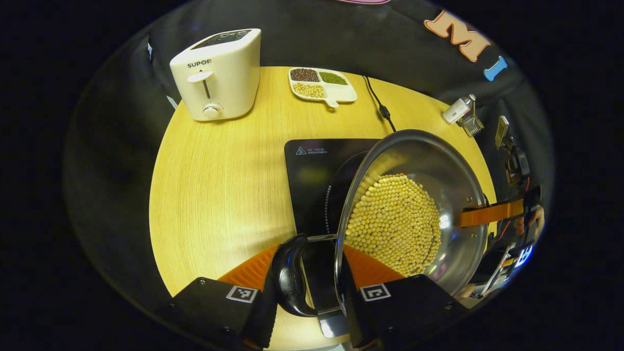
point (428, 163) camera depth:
18.0 centimetres
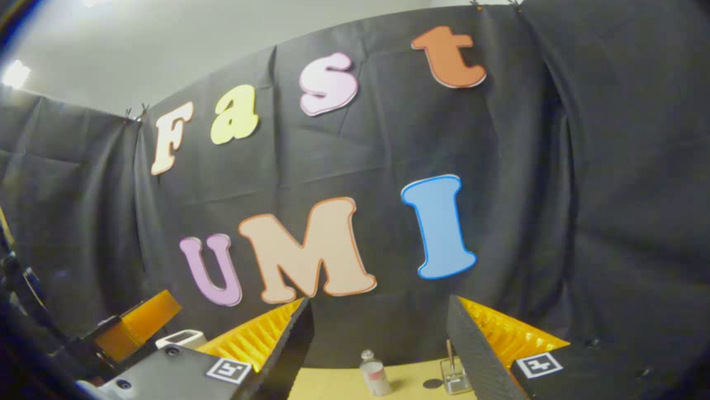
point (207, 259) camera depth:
85.4 centimetres
